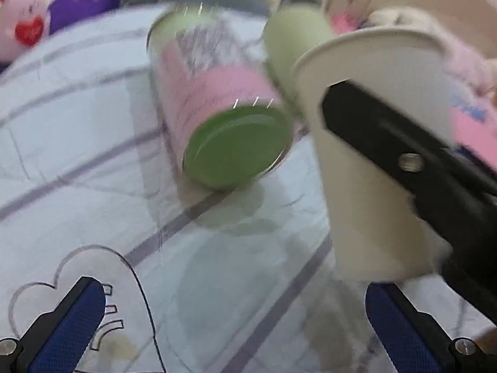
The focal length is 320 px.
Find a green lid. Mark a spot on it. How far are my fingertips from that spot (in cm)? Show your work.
Where the fingertips would meet: at (232, 271), depth: about 13.1 cm
Green lid: at (239, 144), depth: about 15.7 cm
Forward = object depth - fingertip depth = 15.7 - 13.1 = 2.6 cm
Right of the fingertips: about 0.3 cm
Down from the fingertips: about -5.7 cm
Total distance = sqrt(forward^2 + right^2 + down^2) = sqrt(2.6^2 + 0.3^2 + (-5.7)^2) = 6.3 cm
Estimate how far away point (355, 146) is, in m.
0.092
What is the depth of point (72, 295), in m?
0.090
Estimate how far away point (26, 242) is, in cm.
12.5
